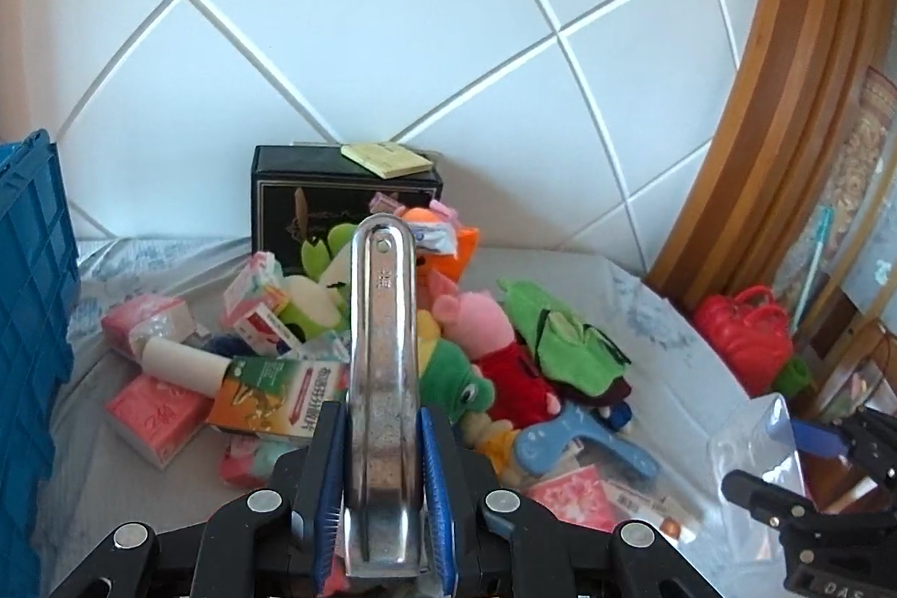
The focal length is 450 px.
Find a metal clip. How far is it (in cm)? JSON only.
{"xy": [383, 489], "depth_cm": 10.5}
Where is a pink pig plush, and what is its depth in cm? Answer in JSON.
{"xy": [471, 319], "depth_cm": 51.6}
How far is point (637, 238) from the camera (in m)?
0.966
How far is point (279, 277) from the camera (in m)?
0.526
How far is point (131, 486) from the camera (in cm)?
39.7
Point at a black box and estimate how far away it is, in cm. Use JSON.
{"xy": [339, 189], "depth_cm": 61.7}
